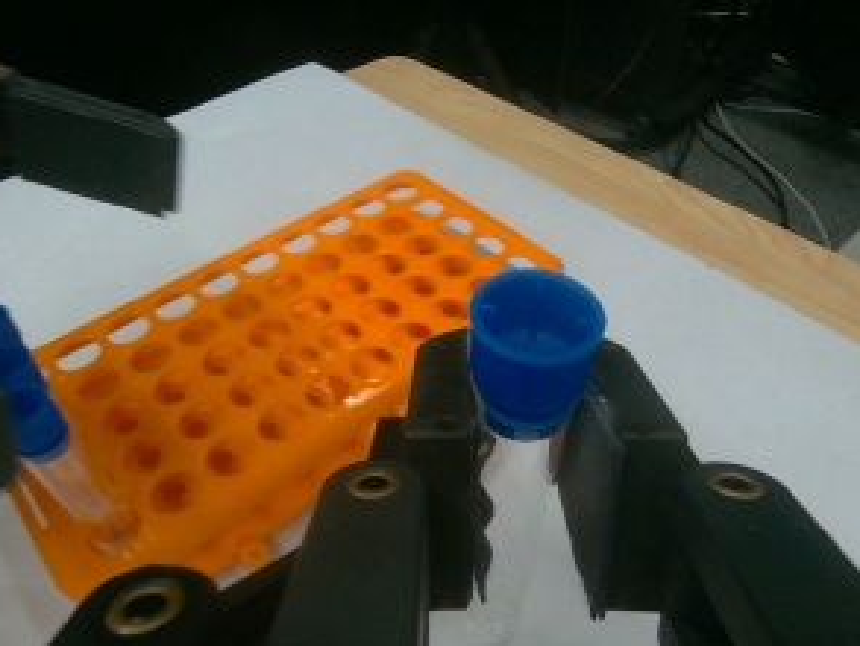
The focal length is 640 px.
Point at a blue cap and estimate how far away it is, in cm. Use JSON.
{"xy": [556, 330], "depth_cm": 7.8}
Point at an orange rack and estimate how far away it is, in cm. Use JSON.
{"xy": [227, 383], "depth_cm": 26.0}
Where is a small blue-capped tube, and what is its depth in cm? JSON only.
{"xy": [526, 298], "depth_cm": 7.8}
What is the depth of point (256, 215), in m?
0.417
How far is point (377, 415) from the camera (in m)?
0.260
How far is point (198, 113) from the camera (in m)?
0.514
